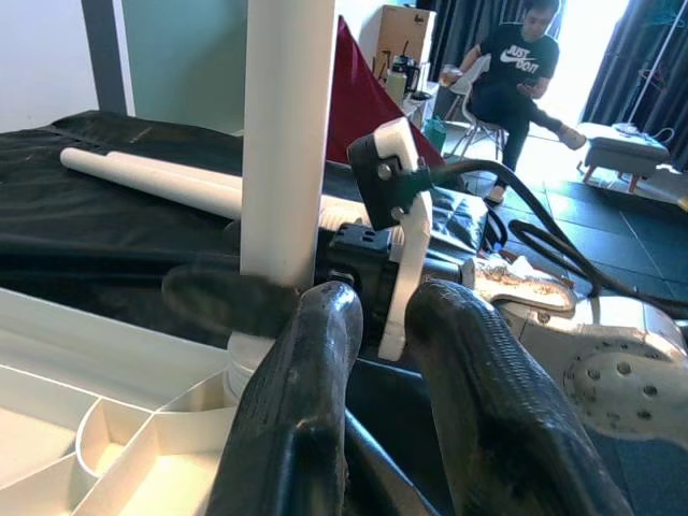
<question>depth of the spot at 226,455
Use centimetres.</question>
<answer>6.1 centimetres from the camera.</answer>
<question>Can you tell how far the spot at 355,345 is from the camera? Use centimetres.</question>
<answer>9.4 centimetres from the camera.</answer>
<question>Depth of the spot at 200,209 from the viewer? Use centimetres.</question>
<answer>It's about 43.3 centimetres away.</answer>
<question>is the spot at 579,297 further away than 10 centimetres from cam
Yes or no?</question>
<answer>Yes</answer>
